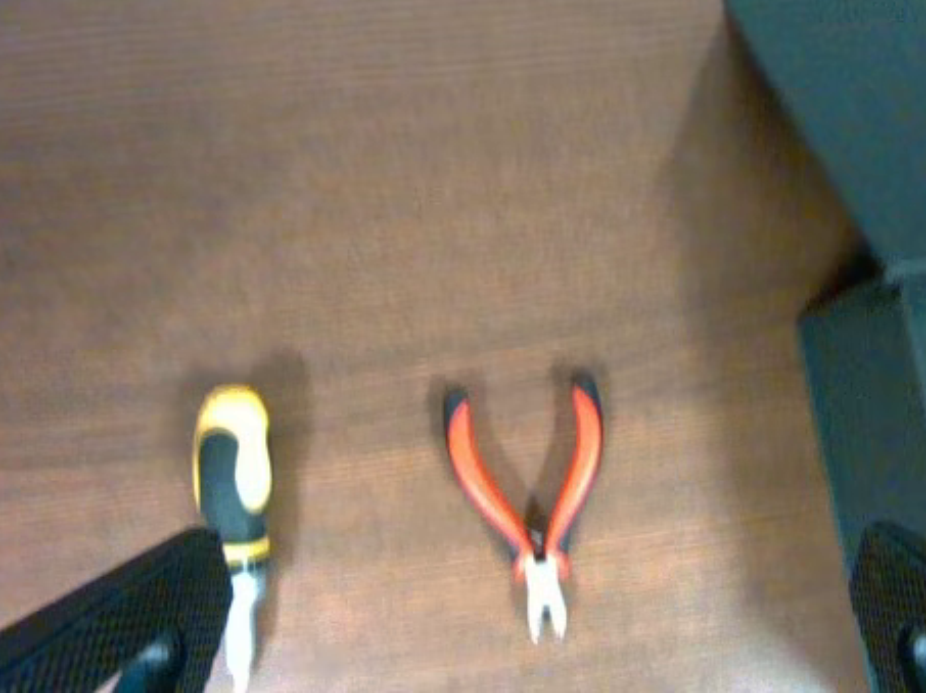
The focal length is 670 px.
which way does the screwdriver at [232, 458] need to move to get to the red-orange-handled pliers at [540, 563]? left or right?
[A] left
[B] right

[B]

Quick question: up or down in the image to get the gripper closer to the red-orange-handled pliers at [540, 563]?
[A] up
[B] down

[B]

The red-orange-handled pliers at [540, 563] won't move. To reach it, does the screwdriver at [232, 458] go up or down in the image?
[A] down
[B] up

[A]

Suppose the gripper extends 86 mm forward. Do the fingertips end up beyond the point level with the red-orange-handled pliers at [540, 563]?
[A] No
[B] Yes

[A]

